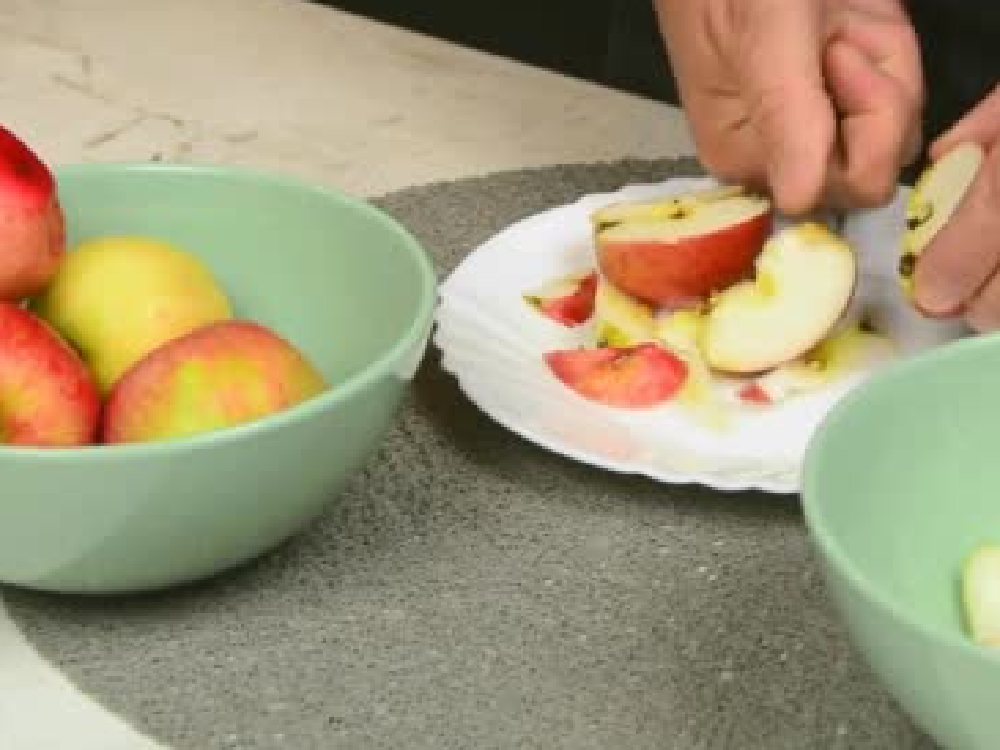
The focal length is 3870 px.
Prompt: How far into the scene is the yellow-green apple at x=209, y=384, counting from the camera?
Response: 4.1 feet or so.

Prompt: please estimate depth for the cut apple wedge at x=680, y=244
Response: The depth is 4.7 feet.

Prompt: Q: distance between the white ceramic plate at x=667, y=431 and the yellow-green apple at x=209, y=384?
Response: They're about 0.6 feet apart.

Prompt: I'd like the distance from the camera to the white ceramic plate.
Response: Estimated at 4.5 feet.

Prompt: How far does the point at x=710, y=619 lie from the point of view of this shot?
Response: 4.2 feet or so.

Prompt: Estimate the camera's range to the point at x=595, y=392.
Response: Roughly 4.6 feet from the viewpoint.

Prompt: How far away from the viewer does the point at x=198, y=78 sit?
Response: Close to 5.5 feet.

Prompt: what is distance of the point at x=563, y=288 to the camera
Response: Roughly 4.9 feet from the viewpoint.

